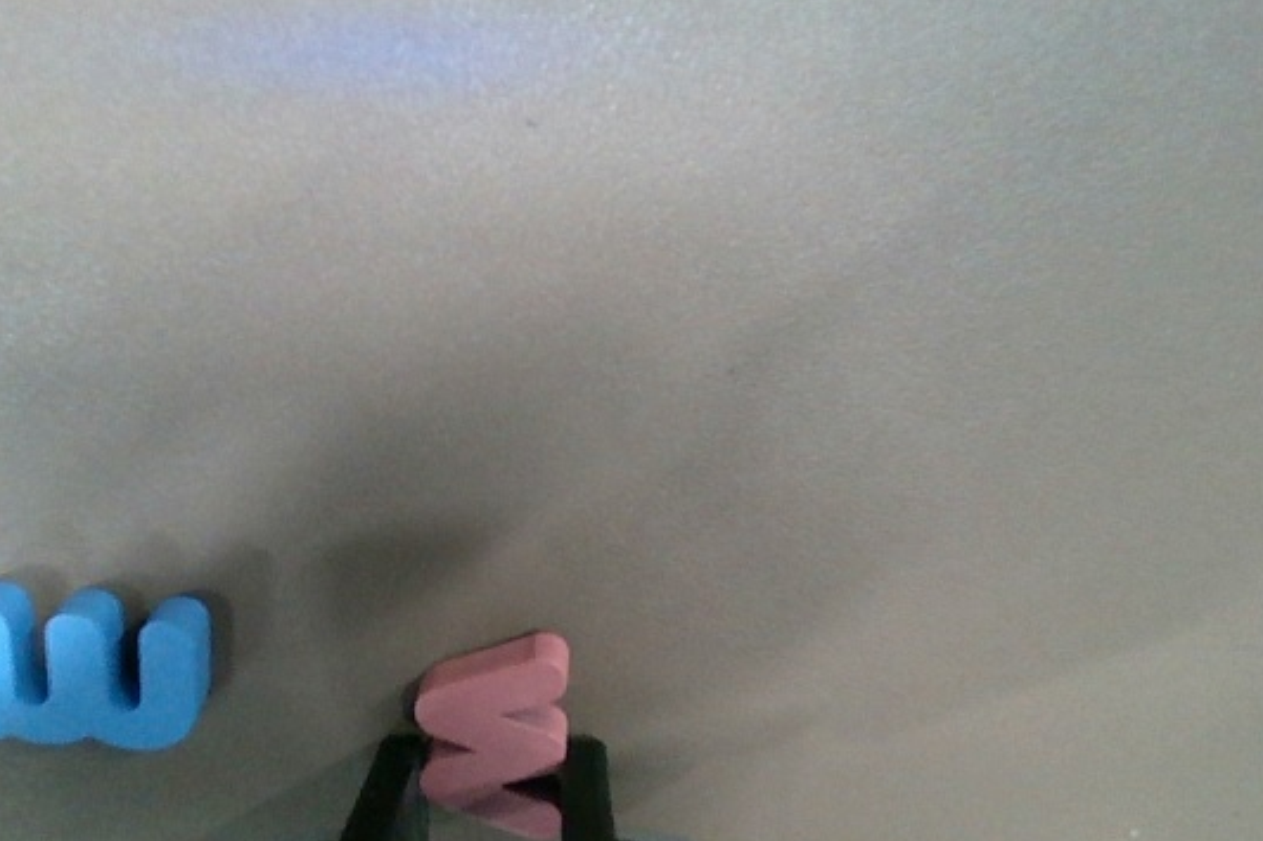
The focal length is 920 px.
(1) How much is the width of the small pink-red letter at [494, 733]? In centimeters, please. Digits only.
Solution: 2.3
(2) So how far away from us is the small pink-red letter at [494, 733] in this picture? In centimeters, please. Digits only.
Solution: 14.7
